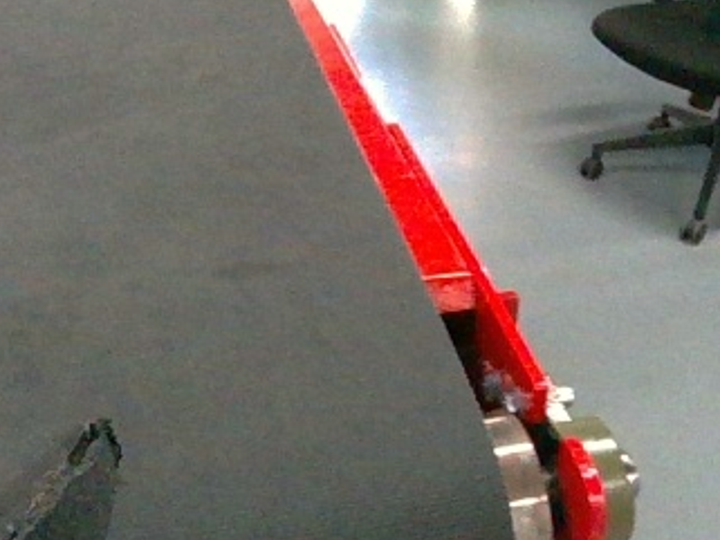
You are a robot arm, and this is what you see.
From the viewpoint of this photo, the surface at 326,90 is 794 mm away.
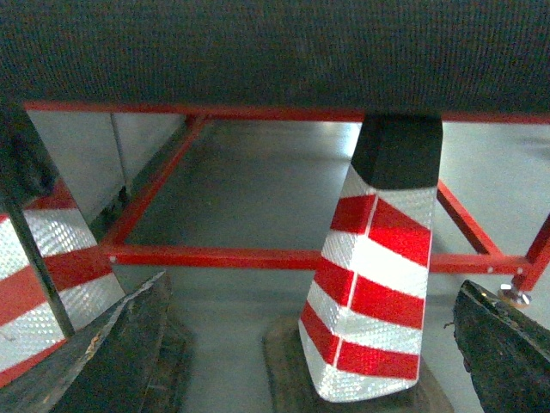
From the viewpoint of this photo, the surface at 434,40 is 114 mm away.
